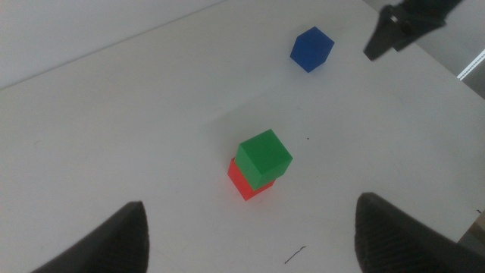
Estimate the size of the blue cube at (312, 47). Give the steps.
Actual span ≈ 7.1 cm
Endpoints: (298, 63), (324, 34)
Span in pixels = √((324 − 298)² + (63 − 34)²) = 39 px
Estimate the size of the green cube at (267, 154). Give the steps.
Actual span ≈ 6.6 cm
Endpoints: (242, 172), (282, 145)
Span in pixels = √((282 − 242)² + (172 − 145)²) = 48 px
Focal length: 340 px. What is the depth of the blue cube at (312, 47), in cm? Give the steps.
Distance = focal length × actual span / span in pixels = 340 × 7.1 / 39 = 61.9 cm
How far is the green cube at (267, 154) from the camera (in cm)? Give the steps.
Distance = focal length × actual span / span in pixels = 340 × 6.6 / 48 = 46.8 cm
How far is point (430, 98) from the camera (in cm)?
65.5
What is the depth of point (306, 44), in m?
0.626
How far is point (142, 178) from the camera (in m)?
0.497
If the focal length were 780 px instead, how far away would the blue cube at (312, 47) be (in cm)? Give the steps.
Distance = focal length × actual span / span in pixels = 780 × 7.1 / 39 = 142.0 cm
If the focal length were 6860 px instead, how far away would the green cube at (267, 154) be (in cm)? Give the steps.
Distance = focal length × actual span / span in pixels = 6860 × 6.6 / 48 = 943.2 cm
